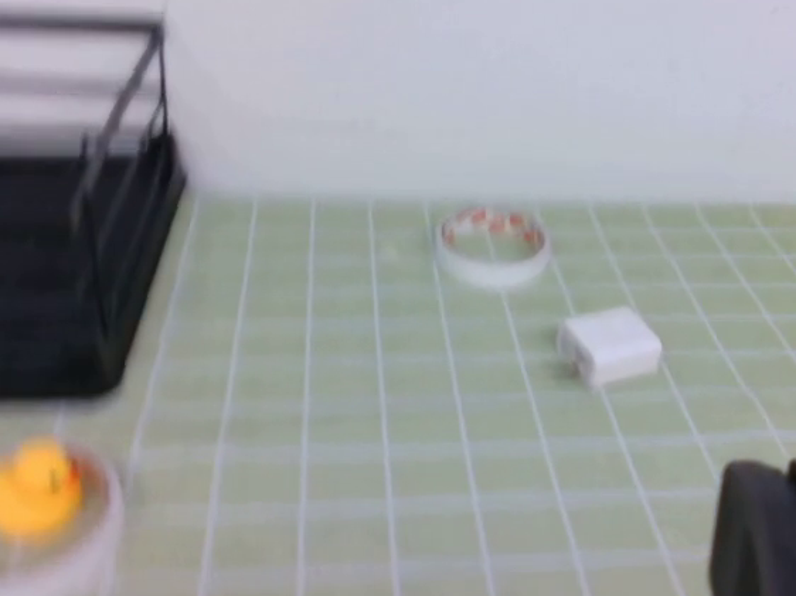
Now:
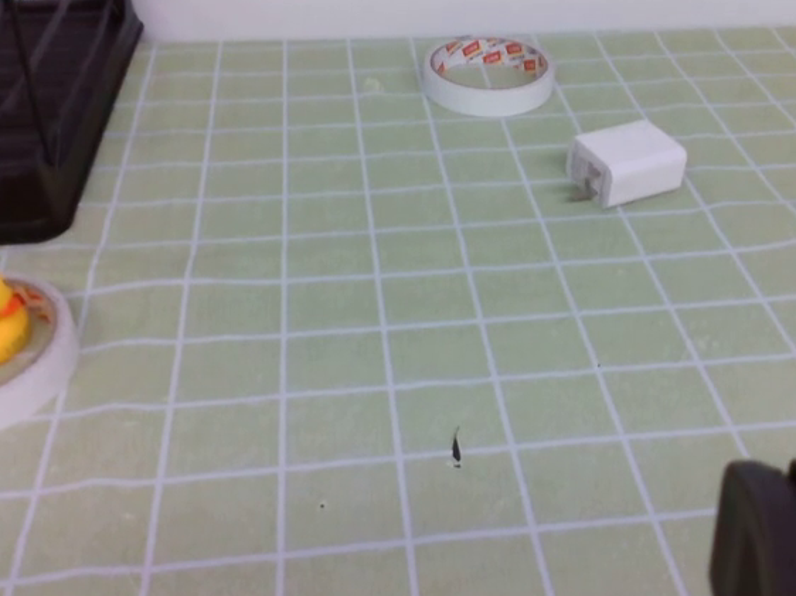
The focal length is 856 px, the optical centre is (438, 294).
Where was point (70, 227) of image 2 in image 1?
[118, 385]
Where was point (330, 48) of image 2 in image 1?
[352, 209]
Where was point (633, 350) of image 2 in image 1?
[607, 537]
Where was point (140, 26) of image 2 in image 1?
[185, 176]
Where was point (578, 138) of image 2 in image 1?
[567, 321]
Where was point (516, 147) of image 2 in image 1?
[513, 321]
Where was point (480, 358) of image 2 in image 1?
[473, 539]
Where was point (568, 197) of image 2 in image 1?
[557, 374]
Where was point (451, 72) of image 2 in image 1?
[459, 240]
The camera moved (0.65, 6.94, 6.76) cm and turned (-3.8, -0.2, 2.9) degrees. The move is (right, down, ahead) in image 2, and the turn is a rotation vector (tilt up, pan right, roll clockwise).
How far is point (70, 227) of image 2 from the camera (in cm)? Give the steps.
Same point in image 1: (118, 385)
Lens distortion: small
Without the rotation = (118, 385) rotated by (3.8, 0.2, -2.9) degrees = (127, 344)
Shift in y = 344 - 227 = 117 px
Pixels from centre = 344 - 294 = 50 px
Depth = (focal length * move down - pixels from centre * move ahead) / shift = (856 * 6.94 - 50 * 6.76) / 117 = (5940.64 - 338) / 117 = 5602.64 / 117 = 47.9 cm
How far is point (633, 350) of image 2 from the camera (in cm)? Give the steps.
Same point in image 1: (607, 537)
Lens distortion: small
Without the rotation = (607, 537) rotated by (3.8, 0.2, -2.9) degrees = (618, 468)
Shift in y = 468 - 350 = 118 px
Pixels from centre = 468 - 294 = 174 px
Depth = (focal length * move down - pixels from centre * move ahead) / shift = (856 * 6.94 - 174 * 6.76) / 118 = (5940.64 - 1176.24) / 118 = 4764.4 / 118 = 40.4 cm
